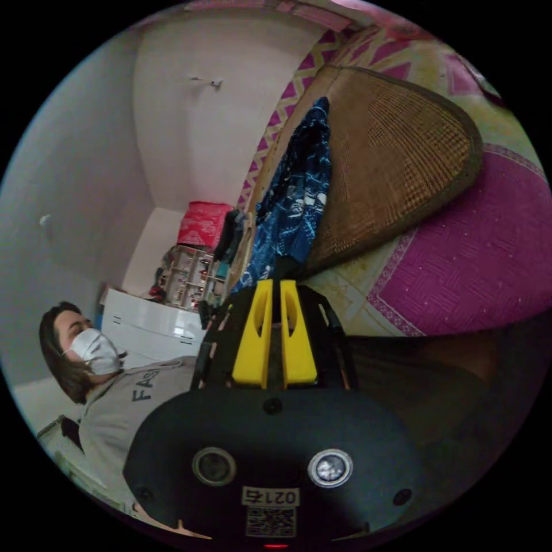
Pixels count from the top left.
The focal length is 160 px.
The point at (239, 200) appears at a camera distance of 3.35 m.
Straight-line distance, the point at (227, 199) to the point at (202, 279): 1.93 m.
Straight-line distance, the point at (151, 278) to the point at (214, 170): 2.87 m.
